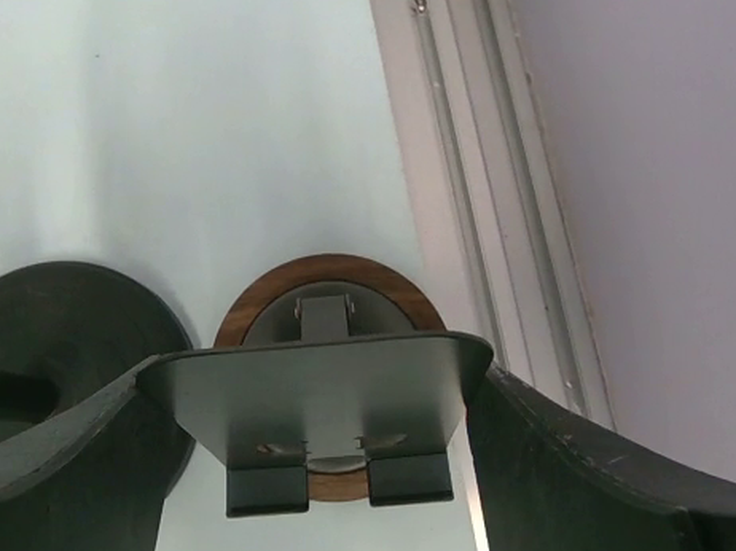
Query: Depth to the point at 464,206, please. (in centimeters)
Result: 28.1 centimeters
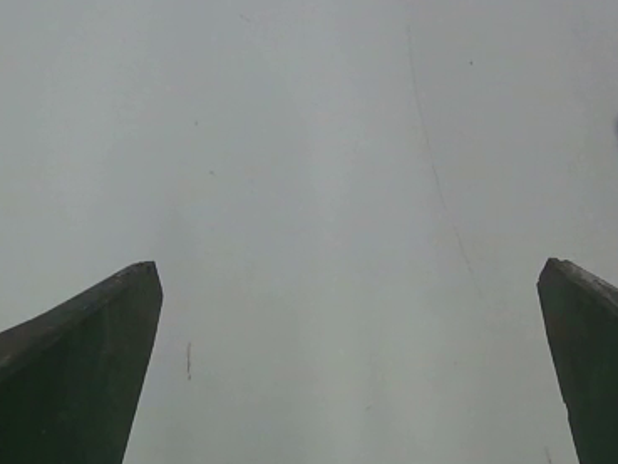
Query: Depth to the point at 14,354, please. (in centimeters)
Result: 9.6 centimeters
